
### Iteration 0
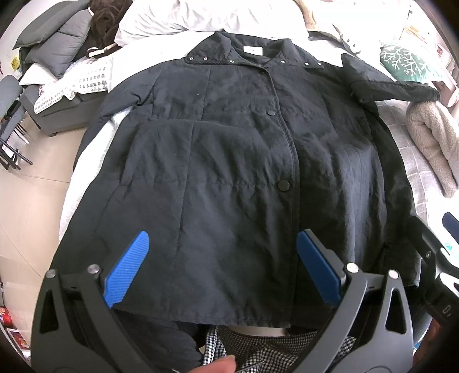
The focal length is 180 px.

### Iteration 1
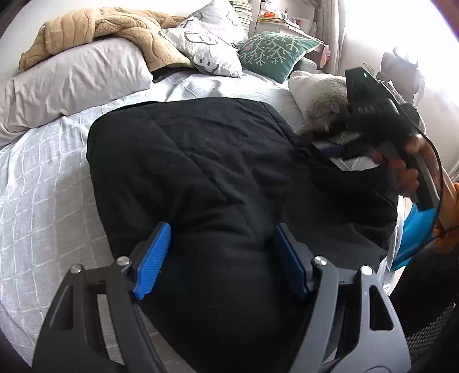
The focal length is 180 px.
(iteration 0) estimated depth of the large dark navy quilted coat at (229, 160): 9.5 in
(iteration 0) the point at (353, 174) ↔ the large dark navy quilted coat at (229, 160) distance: 7.1 in
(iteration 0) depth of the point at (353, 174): 7.7 in
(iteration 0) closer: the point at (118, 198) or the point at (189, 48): the point at (118, 198)
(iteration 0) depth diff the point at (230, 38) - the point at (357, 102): 4.7 in
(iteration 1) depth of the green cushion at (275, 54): 24.5 in
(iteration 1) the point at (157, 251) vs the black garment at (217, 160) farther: the black garment at (217, 160)
